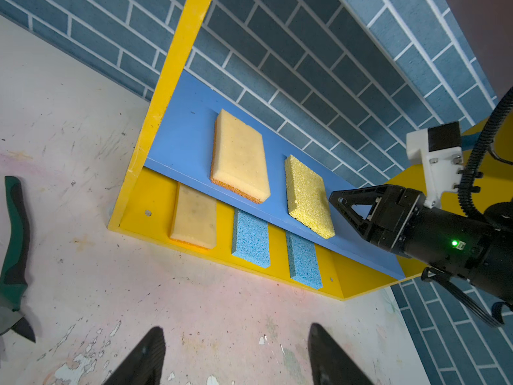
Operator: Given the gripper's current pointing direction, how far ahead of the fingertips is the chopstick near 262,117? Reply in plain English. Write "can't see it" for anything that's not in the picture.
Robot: can't see it
